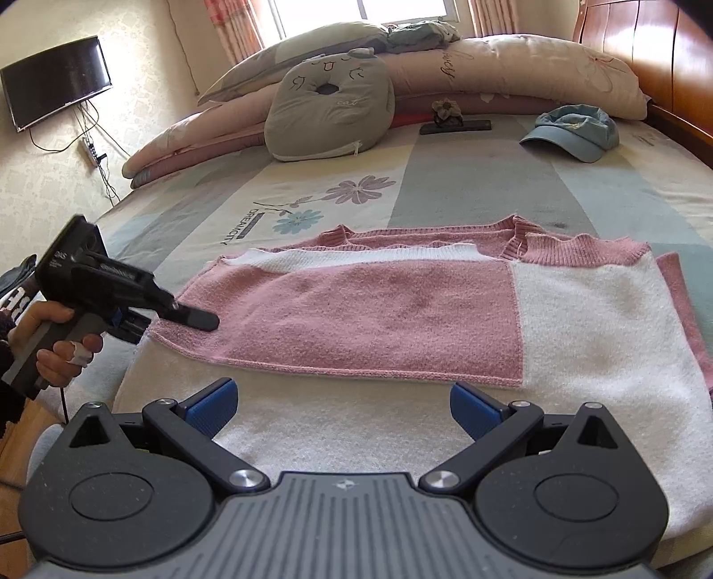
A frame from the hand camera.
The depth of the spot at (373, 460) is 16.6 cm.
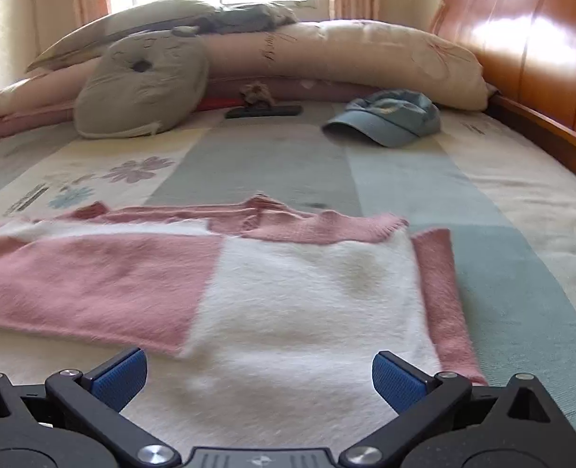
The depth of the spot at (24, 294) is 20.6 cm.
